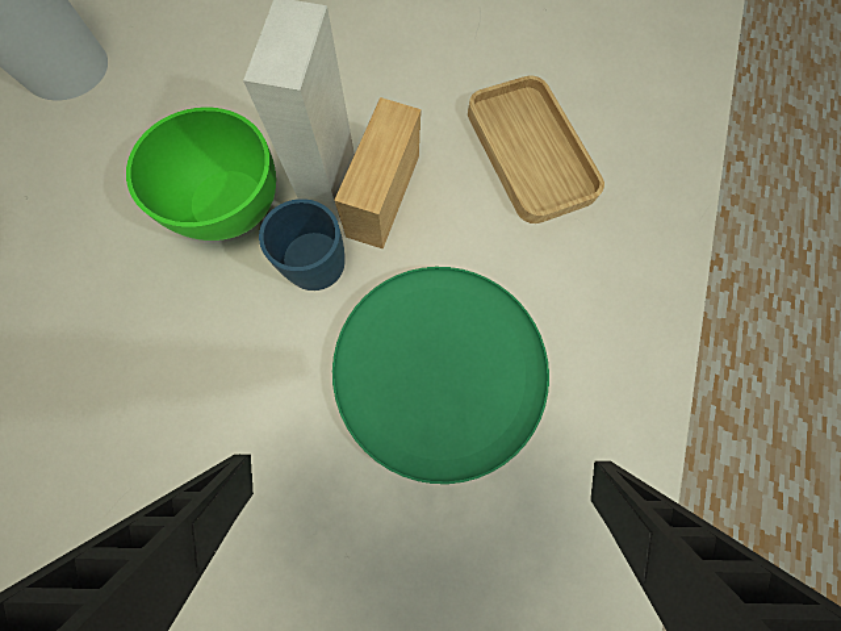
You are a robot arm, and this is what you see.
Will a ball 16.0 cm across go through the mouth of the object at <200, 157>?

No

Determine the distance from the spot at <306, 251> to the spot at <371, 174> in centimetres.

About 6.9 cm

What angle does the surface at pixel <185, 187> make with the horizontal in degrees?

About 49°

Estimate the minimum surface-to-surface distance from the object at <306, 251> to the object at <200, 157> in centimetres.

About 1.1 cm

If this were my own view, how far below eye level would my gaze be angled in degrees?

About 74°

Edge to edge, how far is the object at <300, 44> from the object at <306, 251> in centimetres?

About 1.0 cm

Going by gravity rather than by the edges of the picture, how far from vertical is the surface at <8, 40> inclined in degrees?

About 2°

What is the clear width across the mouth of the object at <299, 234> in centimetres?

About 4.2 cm

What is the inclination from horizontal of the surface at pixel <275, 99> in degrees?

About 90°

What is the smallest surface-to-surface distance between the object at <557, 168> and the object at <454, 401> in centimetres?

About 5.8 cm

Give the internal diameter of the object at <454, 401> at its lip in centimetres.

About 13.3 cm

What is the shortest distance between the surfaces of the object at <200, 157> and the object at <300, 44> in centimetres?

About 1.3 cm

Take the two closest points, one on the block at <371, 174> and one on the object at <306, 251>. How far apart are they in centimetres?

About 0.5 cm

